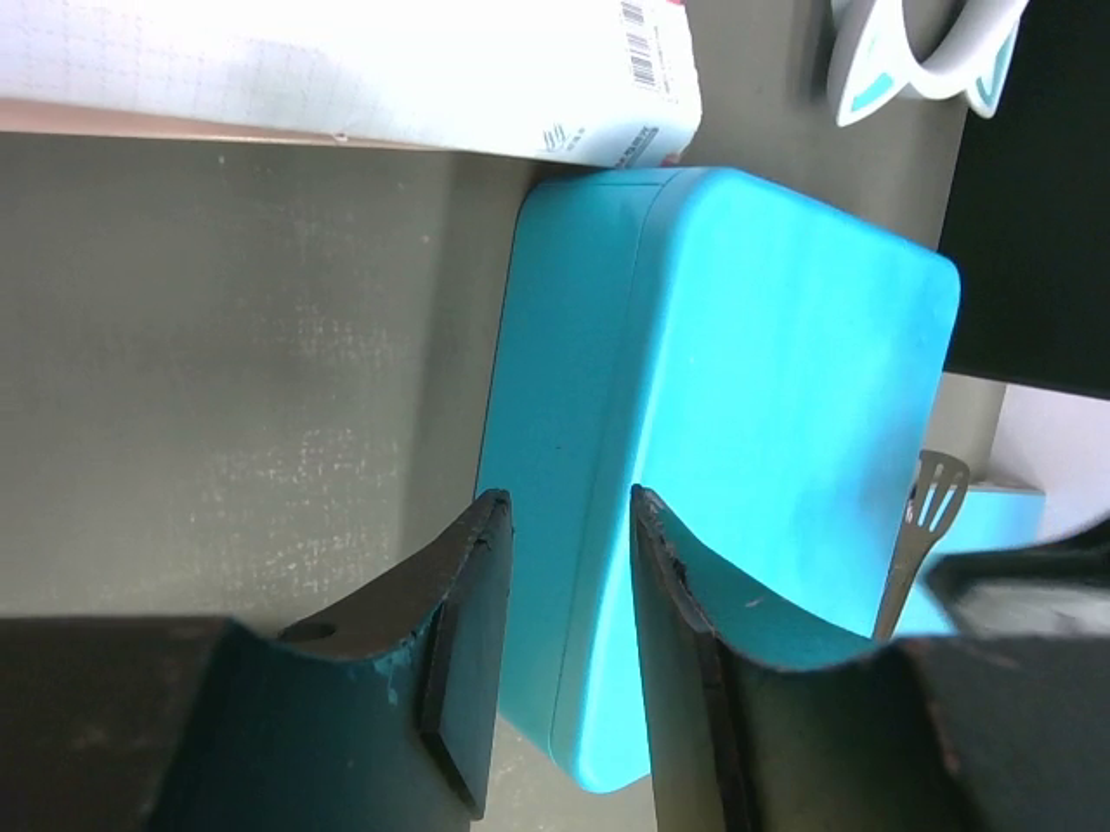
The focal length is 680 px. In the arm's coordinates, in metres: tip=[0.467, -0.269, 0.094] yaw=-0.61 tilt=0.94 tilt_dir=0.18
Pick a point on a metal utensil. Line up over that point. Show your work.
Metal utensil: pixel (939, 493)
Spot straight below the gripper: (403, 438)
Gap right in the image ~ 0.390 m
Gap up in the image ~ -0.115 m
Image right, in the arm's axes = (cos(yaw), sin(yaw)) = (cos(-0.61), sin(-0.61)) = (0.820, -0.573)
Image up, in the arm's axes = (-sin(yaw), cos(yaw)) = (0.573, 0.820)
Move = gap right * image right + gap up * image up = 0.390 * (0.820, -0.573) + (-0.115) * (0.573, 0.820) = (0.254, -0.318) m
New position = tip + move = (0.467, -0.269) + (0.254, -0.318) = (0.721, -0.587) m
Distance to move = sqrt(0.254**2 + (-0.318)**2) = 0.407 m
Lined up before moving (within 0.02 m)? 0.407 >= 0.02, so no
